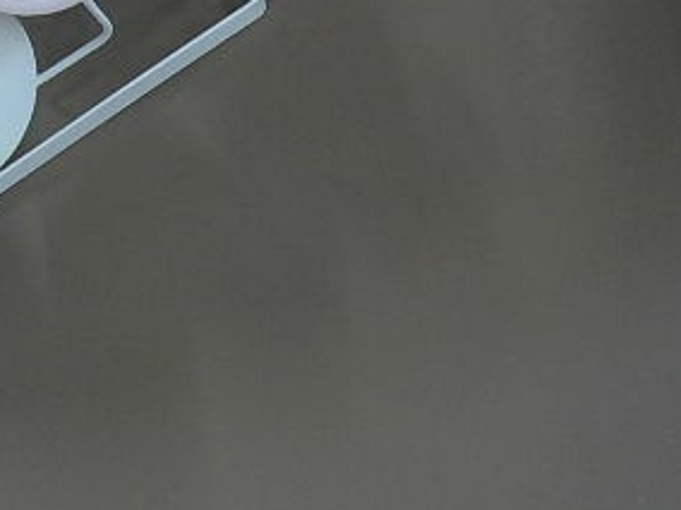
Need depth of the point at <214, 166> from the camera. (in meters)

Maybe 0.436 m.

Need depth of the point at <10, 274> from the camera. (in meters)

Maybe 0.435 m.

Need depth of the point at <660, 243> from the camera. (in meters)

Maybe 0.419 m.

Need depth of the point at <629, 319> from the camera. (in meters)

Maybe 0.415 m.

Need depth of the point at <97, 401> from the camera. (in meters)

Maybe 0.425 m.

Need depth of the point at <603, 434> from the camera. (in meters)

Maybe 0.409 m.

